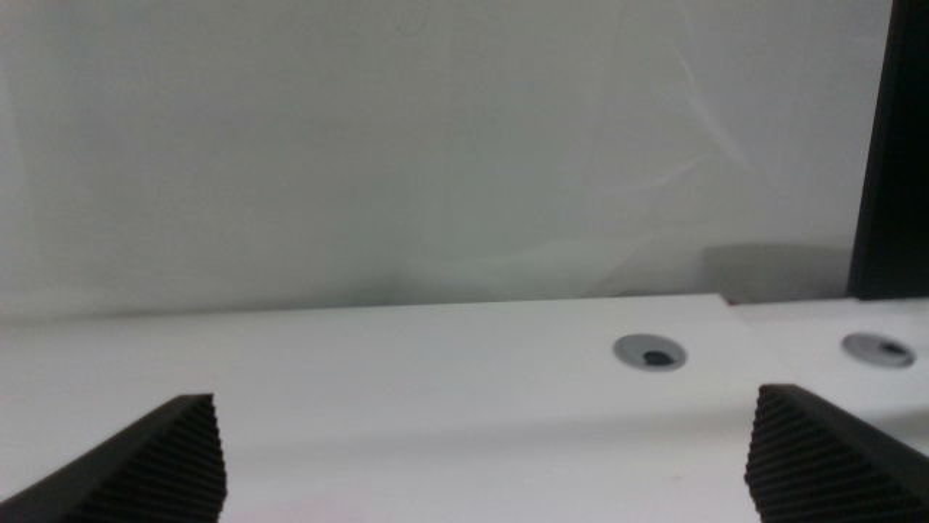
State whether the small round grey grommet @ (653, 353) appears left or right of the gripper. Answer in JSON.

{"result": "right"}

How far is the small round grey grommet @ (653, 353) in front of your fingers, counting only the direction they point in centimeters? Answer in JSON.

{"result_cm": 37.5}

